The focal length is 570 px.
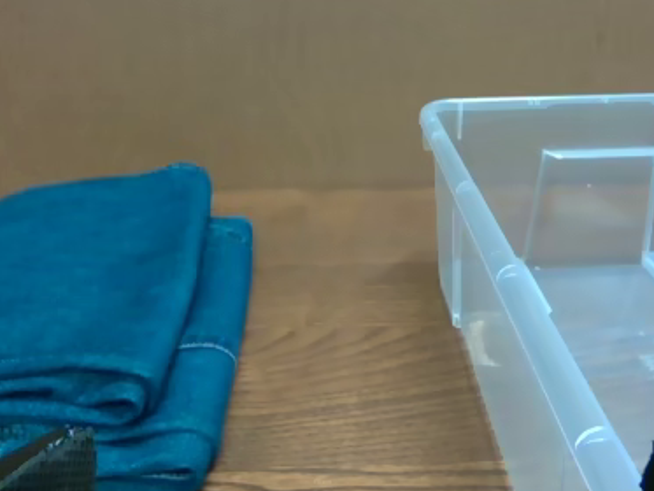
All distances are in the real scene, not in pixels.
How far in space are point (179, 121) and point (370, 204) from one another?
0.211 m

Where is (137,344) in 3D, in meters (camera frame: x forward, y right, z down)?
(0.307, -0.099, 0.052)

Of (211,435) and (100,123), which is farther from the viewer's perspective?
(100,123)

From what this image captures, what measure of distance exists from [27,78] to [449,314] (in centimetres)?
46.8

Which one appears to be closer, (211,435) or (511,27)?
(211,435)

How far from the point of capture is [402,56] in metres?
0.551

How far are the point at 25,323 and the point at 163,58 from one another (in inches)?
12.59

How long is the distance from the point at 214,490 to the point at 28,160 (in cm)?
46.9

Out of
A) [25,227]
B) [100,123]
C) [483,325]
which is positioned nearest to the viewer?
[483,325]

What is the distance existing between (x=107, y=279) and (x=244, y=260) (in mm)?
96

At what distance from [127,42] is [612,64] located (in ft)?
1.543

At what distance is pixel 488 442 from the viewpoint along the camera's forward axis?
30.2 cm

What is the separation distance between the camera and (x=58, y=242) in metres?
0.416

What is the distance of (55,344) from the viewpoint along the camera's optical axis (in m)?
0.310

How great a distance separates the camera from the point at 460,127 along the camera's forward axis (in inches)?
15.42

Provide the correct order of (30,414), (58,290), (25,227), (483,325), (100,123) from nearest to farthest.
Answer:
(30,414)
(483,325)
(58,290)
(25,227)
(100,123)

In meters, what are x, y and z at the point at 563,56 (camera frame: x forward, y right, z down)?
(0.543, 0.232, -0.184)

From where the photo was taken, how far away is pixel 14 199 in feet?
1.555

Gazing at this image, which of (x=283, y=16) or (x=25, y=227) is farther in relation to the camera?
(x=283, y=16)

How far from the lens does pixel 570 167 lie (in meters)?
0.407

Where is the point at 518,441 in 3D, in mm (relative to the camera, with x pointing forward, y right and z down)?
(264, 92, 94)

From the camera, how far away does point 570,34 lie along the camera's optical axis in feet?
1.748

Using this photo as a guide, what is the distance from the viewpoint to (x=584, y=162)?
40.5 centimetres
